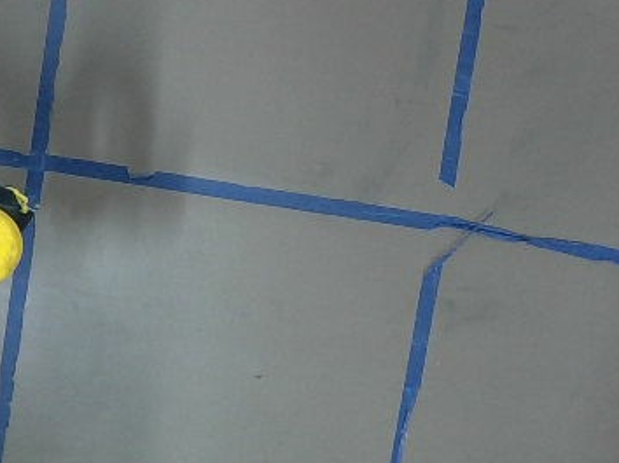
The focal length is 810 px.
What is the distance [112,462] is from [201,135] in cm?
21.1

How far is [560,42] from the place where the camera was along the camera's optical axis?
47.3 centimetres

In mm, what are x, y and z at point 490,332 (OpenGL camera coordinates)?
(110, -62, -492)

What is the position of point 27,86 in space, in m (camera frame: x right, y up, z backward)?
(-0.170, 0.087, -0.487)

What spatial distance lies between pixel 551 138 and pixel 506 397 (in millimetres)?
160

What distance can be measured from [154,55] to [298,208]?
12.6cm

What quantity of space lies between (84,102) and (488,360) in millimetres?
291

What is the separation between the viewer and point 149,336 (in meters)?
0.50

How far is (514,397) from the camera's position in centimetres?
49.5

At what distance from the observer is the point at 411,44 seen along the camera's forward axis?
1.563ft

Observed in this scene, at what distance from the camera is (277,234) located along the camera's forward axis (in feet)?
1.61

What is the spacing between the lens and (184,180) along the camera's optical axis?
1.606 ft

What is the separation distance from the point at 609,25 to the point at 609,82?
1.34 inches

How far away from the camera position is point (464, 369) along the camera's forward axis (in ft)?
1.62

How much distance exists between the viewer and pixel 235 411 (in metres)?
0.50

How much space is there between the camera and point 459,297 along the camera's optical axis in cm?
49.1

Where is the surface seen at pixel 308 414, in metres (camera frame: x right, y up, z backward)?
(0.000, -0.113, -0.501)

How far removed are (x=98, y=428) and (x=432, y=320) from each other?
217 mm
